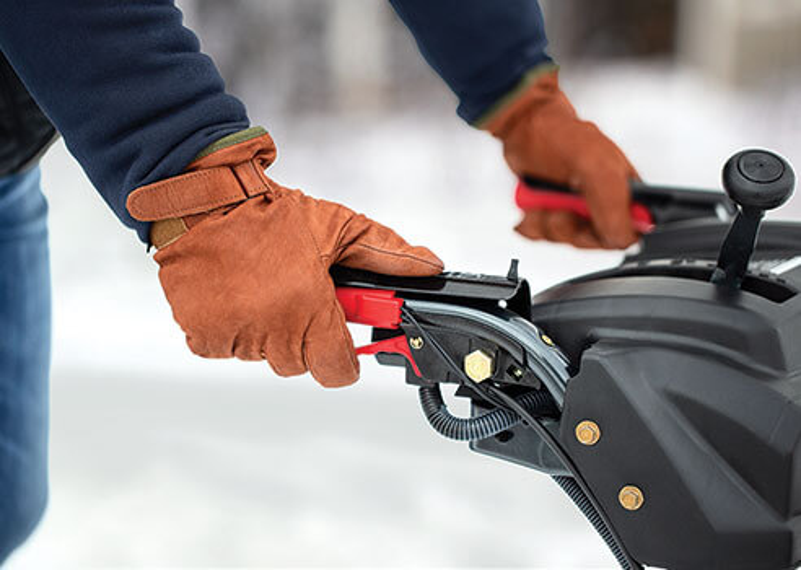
What's the distance to the black knob at (752, 202) from the camera position, in millimetres? Reply in plain English. Answer: Its depth is about 825 mm.
The glove cuff at (526, 101) — depth, in millimetres? Reply in plain English. Answer: Estimated at 1178 mm.
How far is the snow blower handlebar at (642, 202) from me, looking through this camera, in millimetres? Reply in plain English. Answer: The snow blower handlebar at (642, 202) sits about 1183 mm away.
